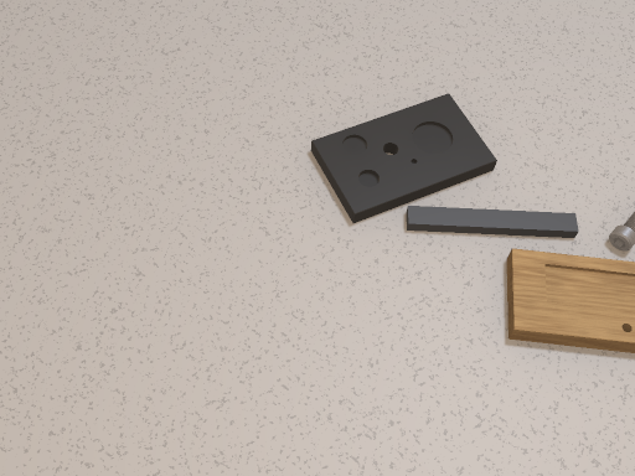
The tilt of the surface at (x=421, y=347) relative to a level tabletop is 0 degrees.
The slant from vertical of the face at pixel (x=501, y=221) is 88 degrees.
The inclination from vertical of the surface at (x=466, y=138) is 90 degrees.
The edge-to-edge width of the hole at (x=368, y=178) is 1.7 cm.
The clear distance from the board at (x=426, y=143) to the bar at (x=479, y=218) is 0.7 cm.
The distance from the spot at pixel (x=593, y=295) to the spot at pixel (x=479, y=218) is 10.1 cm.
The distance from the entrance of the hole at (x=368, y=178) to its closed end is 0.5 cm.
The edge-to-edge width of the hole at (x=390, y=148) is 1.3 cm.
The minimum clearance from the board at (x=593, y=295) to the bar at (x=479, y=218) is 2.2 cm.
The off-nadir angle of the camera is 32 degrees.
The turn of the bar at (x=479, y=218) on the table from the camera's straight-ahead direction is 87 degrees.
